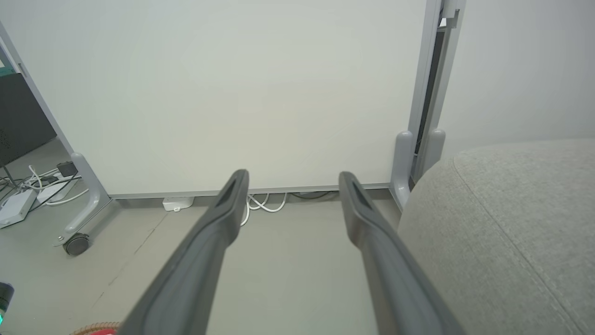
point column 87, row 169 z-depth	70 centimetres
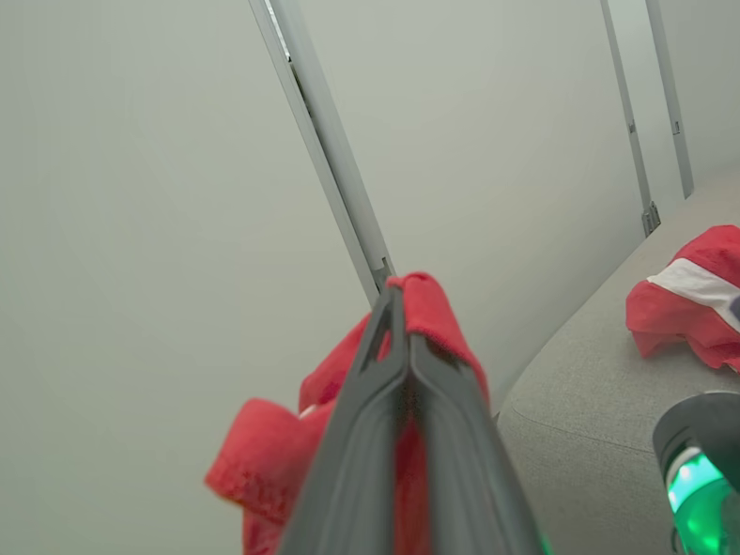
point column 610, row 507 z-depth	43 centimetres
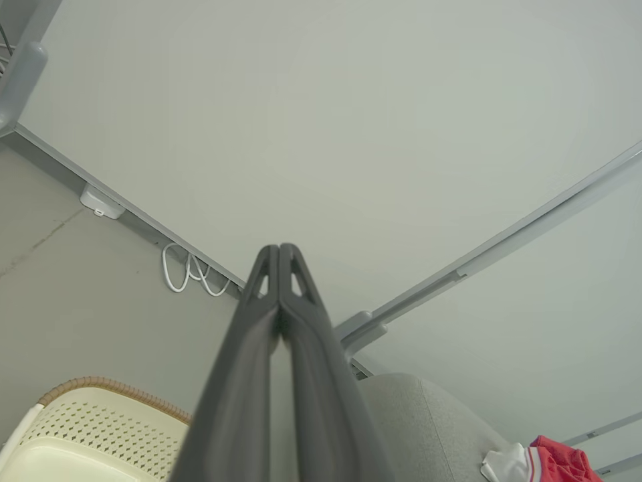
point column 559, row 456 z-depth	58 centimetres
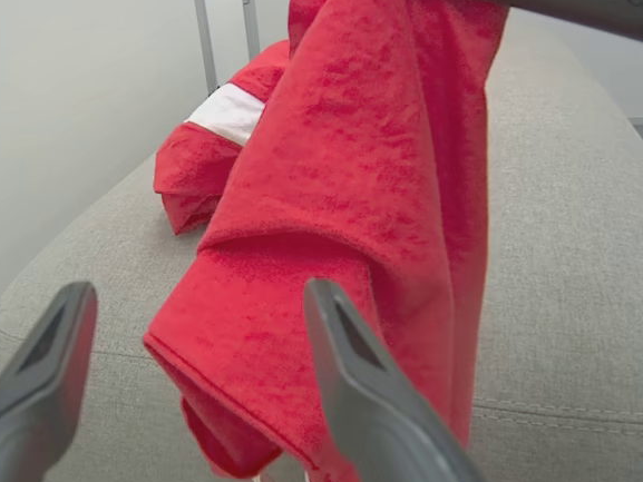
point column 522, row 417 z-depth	29 centimetres
